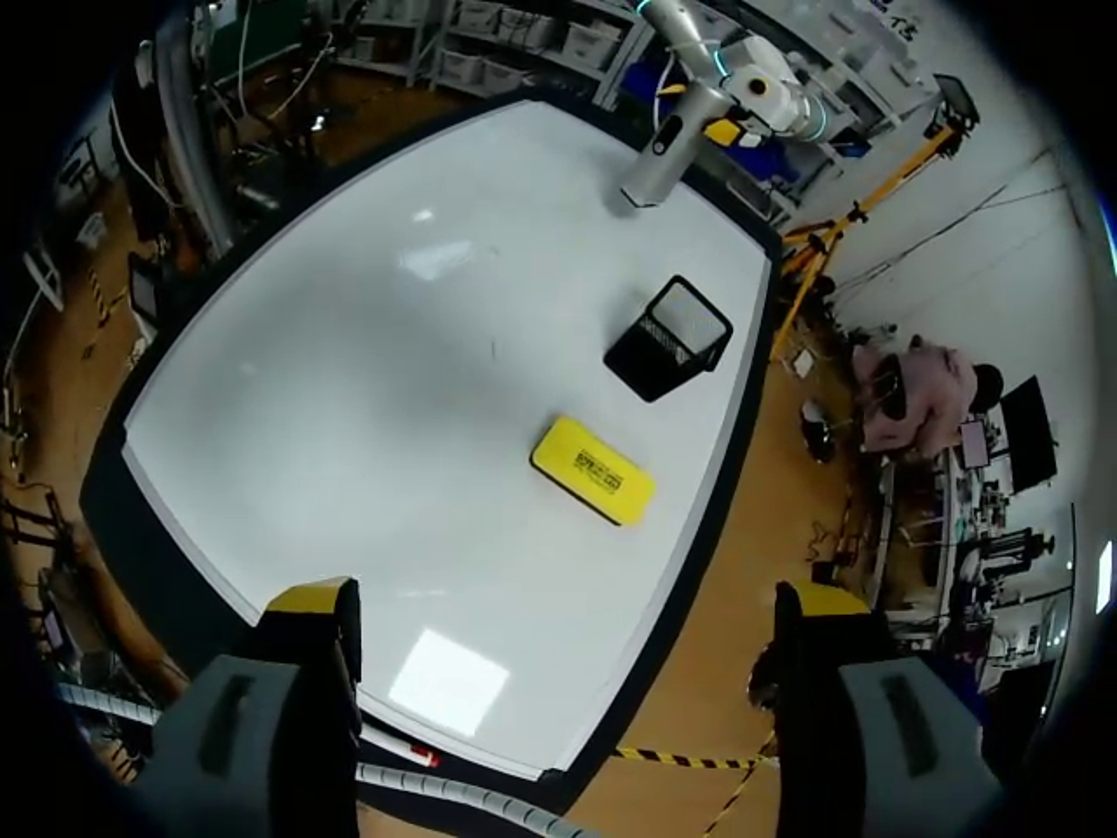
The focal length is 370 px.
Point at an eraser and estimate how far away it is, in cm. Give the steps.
Pixel: (594, 468)
Edges: (544, 435), (646, 508)
Apparent size = √((646 − 544)² + (508 − 435)²) = 125 px
Physical size ≈ 11.1 cm
Distance = focal length × physical size ÷ apparent size = 370 × 11.1 ÷ 125 = 32.9 cm
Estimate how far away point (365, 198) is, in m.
0.340
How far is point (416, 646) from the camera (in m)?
0.243
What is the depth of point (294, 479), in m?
0.246
